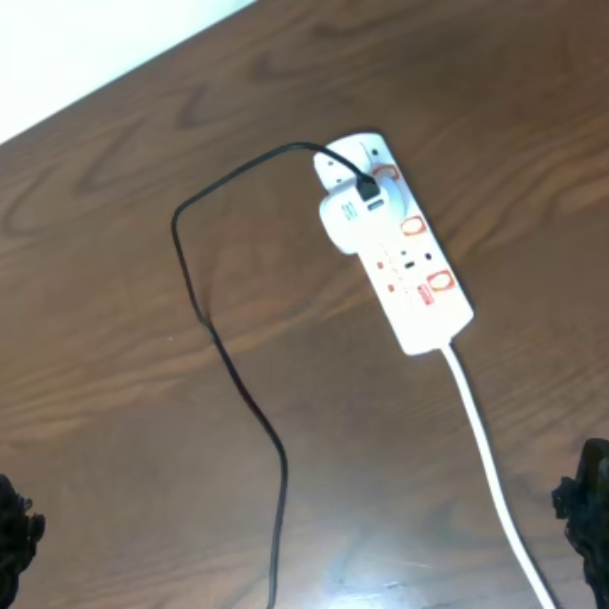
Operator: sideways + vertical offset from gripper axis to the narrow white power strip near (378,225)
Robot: 81mm to the right, 61mm down
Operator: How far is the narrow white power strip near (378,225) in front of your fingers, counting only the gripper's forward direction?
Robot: About 371mm
